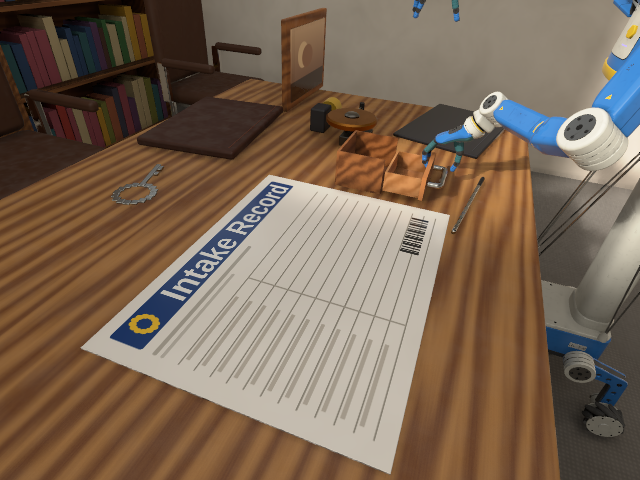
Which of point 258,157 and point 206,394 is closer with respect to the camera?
point 206,394

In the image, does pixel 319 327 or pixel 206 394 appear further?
pixel 319 327

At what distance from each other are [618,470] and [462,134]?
121.3 centimetres

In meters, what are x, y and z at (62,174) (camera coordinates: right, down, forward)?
(-0.767, -0.195, 1.199)

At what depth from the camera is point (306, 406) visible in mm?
628

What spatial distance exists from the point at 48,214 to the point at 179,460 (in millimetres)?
778

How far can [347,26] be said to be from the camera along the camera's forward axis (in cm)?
302.3

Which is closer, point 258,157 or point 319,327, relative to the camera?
point 319,327

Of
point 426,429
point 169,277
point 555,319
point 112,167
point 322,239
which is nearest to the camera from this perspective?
point 426,429

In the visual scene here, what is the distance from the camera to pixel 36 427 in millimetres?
588

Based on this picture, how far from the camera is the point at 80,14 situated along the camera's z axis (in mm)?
2891

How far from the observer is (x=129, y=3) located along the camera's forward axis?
3165 mm

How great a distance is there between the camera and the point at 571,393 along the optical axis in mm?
1542

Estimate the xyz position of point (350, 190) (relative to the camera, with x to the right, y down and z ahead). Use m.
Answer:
(0.091, -0.147, 1.195)

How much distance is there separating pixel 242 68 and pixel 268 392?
11.186ft

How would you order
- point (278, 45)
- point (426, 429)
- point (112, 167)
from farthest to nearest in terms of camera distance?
1. point (278, 45)
2. point (112, 167)
3. point (426, 429)

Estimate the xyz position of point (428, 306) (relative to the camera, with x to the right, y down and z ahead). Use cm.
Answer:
(22.0, 13.5, 81.5)

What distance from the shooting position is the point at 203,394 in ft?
2.089

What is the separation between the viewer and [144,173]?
48.25 inches

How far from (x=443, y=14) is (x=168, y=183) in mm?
2464

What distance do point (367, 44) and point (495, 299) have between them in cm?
271.8

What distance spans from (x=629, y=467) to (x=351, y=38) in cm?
296.8

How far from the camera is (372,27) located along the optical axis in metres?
2.965
